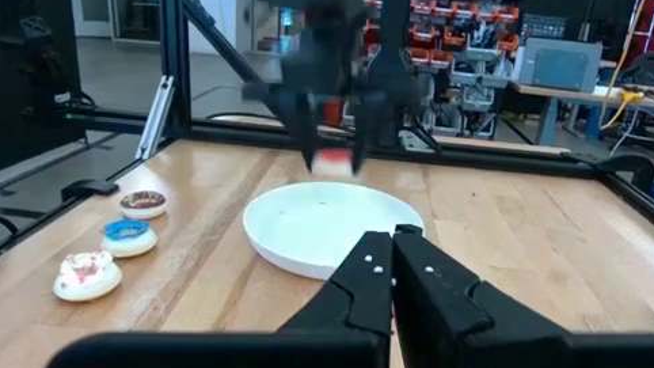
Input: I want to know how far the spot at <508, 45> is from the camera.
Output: Estimated at 214.4 centimetres.
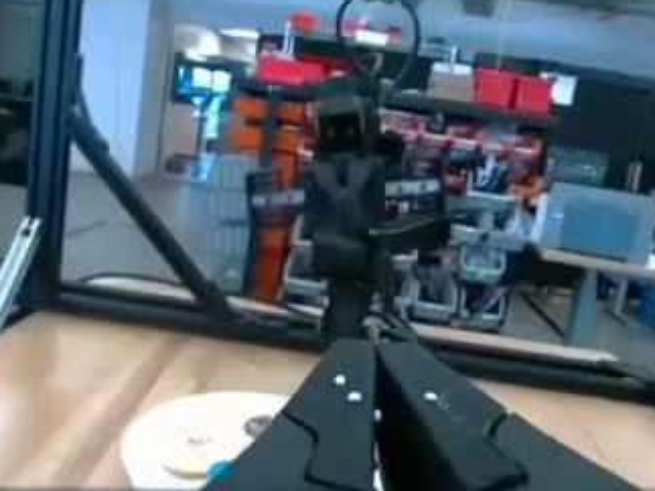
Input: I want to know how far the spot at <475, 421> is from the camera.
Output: Estimated at 7.3 centimetres.
